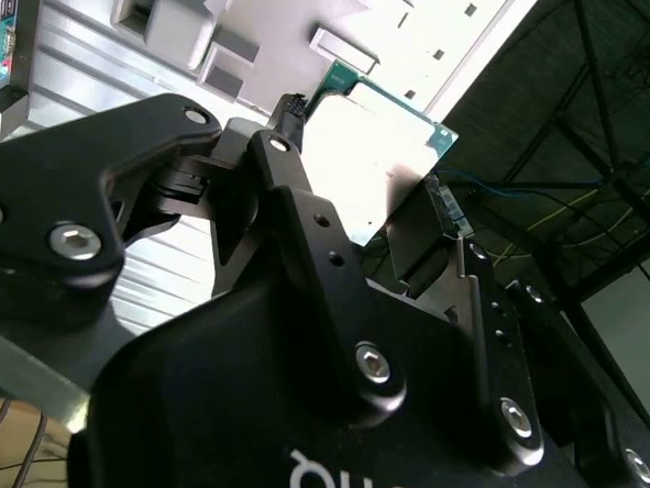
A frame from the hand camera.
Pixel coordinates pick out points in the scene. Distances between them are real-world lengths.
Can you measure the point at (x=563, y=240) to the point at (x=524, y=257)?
About 0.5 feet.
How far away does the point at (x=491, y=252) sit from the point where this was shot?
About 5.1 feet.
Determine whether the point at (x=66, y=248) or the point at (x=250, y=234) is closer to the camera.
The point at (x=66, y=248).
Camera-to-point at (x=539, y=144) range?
About 4.2 feet.
